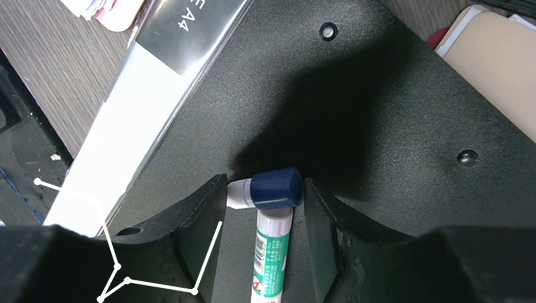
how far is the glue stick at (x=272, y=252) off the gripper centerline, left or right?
right by 0.5 cm
